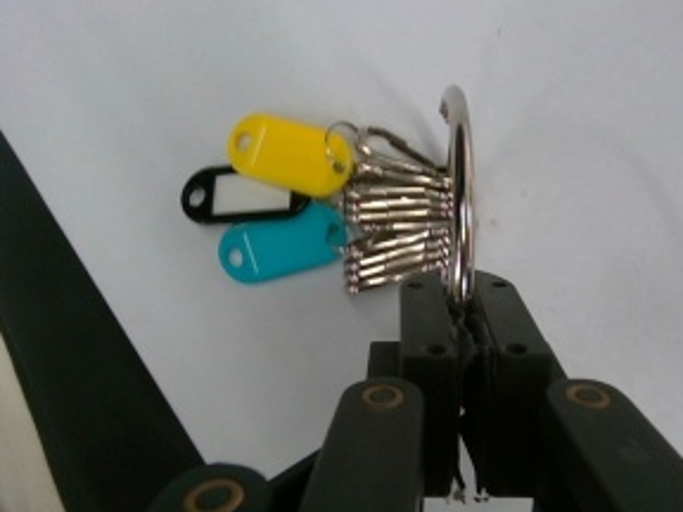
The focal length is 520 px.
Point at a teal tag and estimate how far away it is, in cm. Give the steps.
Location: (269, 250)
Edge pixels: (275, 221), (291, 273)
Apparent size = sqrt((291 - 275)**2 + (273 - 221)**2) = 54 px
Actual size ~ 1.9 cm
Distance = focal length * actual size / apparent size = 520 * 1.9 / 54 = 18.3 cm
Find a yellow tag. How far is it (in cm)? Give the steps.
Location: (278, 155)
Edge pixels: (282, 186), (298, 124)
Apparent size = sqrt((298 - 282)**2 + (186 - 124)**2) = 64 px
Actual size ~ 2.1 cm
Distance = focal length * actual size / apparent size = 520 * 2.1 / 64 = 17.1 cm
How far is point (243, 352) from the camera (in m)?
0.194
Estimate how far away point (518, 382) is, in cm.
8.0
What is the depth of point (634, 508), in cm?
5.1
